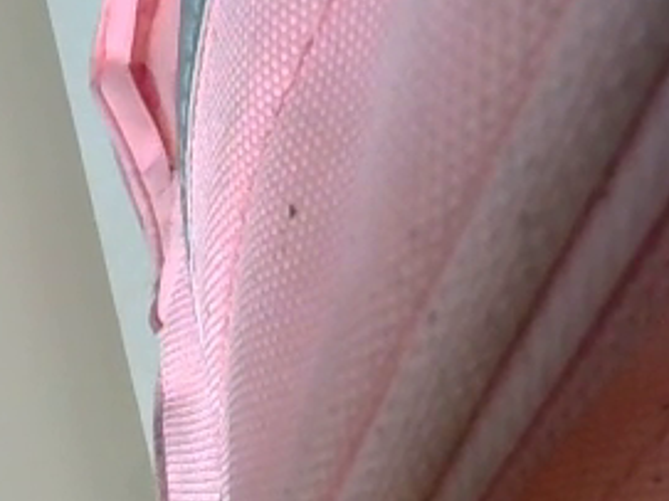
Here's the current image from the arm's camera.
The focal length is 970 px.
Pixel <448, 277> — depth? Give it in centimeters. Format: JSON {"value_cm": 6.4}
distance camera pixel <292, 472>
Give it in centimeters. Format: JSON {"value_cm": 7.1}
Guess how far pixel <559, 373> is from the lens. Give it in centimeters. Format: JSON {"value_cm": 6.3}
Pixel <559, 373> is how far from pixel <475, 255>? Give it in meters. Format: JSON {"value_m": 0.010}
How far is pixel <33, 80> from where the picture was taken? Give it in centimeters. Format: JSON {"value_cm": 62.5}
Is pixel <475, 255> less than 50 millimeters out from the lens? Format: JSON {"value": false}
